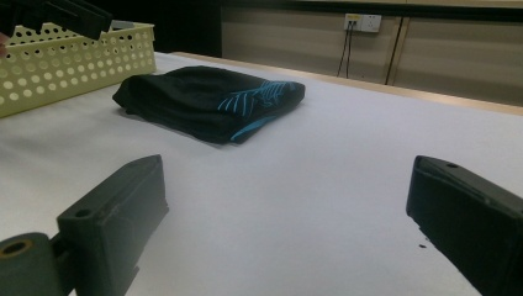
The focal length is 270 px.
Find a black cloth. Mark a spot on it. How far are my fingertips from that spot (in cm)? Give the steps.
Where the fingertips would meet: pixel (282, 163), depth ≈ 11.2 cm
Black cloth: pixel (215, 102), depth ≈ 30.1 cm
Forward = object depth - fingertip depth = 30.1 - 11.2 = 18.9 cm
Right of the fingertips ≈ -6.0 cm
Down from the fingertips ≈ -5.7 cm
Total distance = √(forward² + right² + down²) = √(18.9² + (-6.0)² + (-5.7)²) = 20.6 cm
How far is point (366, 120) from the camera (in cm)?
33.2
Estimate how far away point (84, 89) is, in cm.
41.2
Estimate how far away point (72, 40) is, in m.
0.379
